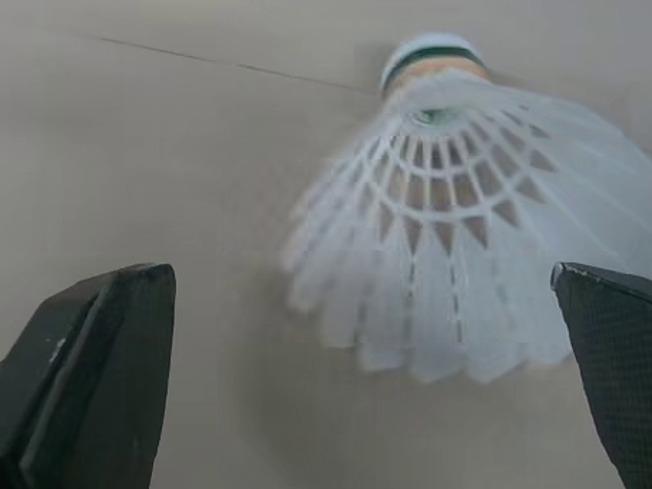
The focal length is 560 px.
If you measured straight from pixel (331, 222) to the white shuttlecock located at (479, 243) with a ruler, what would you get? (Unit: inches) Just the number. 1.6
How far does pixel (96, 316) sit from pixel (274, 75)? (Unit: inches) Just the number. 5.2
distance from camera to pixel (379, 323)? (Unit: inches) Just the number. 5.5
What's the camera's distance to the white shuttlecock located at (479, 243)? (Unit: inches) Just the number. 5.8
please estimate depth for pixel (96, 316)
(Unit: inches) Just the number. 2.7
I'm trying to figure out how much farther back pixel (477, 217) is than pixel (154, 440). Any idea? (Unit: inches) Just the number. 2.6
